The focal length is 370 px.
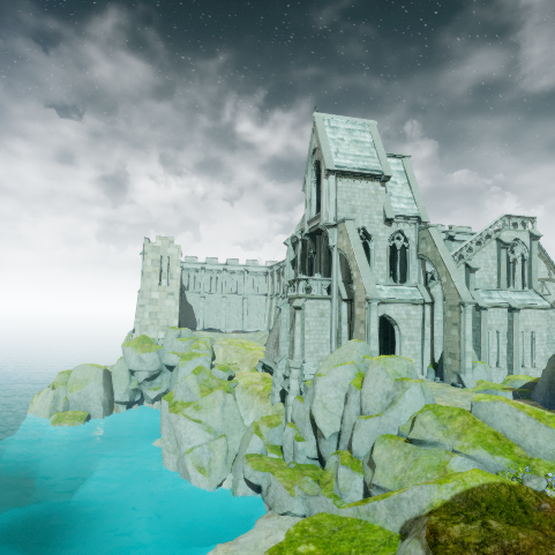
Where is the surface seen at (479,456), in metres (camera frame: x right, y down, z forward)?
(7.18, 6.44, 13.60)

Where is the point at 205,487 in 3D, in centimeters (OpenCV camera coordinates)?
(-494, 1442, 2431)

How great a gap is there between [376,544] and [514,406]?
1152cm

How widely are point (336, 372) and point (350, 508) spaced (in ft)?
52.9

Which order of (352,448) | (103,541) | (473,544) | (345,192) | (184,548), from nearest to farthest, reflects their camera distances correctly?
(473,544) < (352,448) < (184,548) < (103,541) < (345,192)

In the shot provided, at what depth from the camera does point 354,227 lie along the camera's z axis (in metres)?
27.5

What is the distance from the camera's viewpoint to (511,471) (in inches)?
506

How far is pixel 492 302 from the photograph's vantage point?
31758 millimetres

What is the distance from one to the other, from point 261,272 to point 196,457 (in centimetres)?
4155

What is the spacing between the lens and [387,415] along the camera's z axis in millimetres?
17493

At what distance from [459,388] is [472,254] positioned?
42.0 ft

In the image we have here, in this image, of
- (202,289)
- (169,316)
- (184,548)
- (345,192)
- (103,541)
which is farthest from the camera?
(202,289)

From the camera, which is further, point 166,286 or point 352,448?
point 166,286

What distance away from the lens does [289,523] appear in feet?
62.6

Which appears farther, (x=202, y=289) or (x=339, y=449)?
(x=202, y=289)

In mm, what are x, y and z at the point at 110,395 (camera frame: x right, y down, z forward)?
(-19167, 13466, 40105)

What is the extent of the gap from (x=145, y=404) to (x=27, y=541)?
23050mm

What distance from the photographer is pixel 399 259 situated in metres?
33.1

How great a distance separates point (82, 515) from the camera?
24.8 meters

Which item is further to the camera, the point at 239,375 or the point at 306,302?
the point at 239,375

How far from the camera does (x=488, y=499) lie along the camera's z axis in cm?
514

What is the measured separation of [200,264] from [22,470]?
37.3m

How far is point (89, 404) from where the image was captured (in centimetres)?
3817
